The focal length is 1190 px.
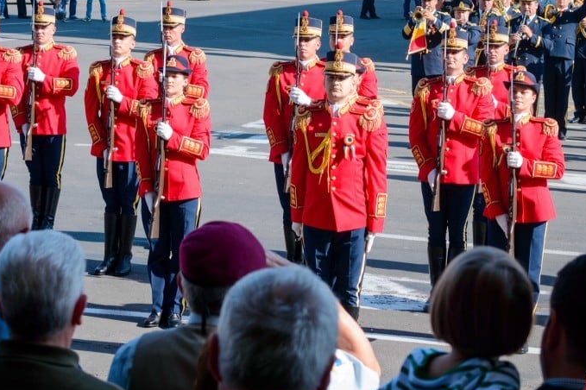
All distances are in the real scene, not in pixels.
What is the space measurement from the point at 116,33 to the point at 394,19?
2352 cm

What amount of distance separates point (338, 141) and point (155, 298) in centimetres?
172

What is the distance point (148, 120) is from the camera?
8.45m

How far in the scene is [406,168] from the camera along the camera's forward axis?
13.8 m

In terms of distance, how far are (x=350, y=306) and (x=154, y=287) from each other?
1.41 meters

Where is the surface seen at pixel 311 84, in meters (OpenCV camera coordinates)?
(0.15, -0.92, 9.76)

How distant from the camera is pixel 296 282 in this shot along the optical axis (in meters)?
2.97

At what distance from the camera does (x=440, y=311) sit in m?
3.32

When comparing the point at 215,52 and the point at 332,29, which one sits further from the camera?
the point at 215,52

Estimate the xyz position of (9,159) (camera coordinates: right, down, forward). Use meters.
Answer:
(-3.27, -0.41, 13.69)

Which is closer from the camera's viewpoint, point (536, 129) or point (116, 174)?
point (536, 129)

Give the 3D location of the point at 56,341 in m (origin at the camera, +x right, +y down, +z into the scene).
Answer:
(-0.69, 0.42, 3.47)

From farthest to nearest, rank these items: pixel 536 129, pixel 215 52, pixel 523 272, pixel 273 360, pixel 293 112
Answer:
pixel 215 52, pixel 293 112, pixel 536 129, pixel 523 272, pixel 273 360

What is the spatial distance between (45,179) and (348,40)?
2.94 metres

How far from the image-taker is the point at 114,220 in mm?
9655

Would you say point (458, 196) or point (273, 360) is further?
point (458, 196)

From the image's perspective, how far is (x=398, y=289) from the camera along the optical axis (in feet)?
30.5

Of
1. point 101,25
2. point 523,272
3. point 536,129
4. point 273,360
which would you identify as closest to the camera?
point 273,360

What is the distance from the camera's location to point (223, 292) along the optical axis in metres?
3.69

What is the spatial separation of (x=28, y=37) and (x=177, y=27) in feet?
50.9

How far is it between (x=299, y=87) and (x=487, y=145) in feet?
6.77

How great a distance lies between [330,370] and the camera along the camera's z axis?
3.01 metres

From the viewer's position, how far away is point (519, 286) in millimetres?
3294
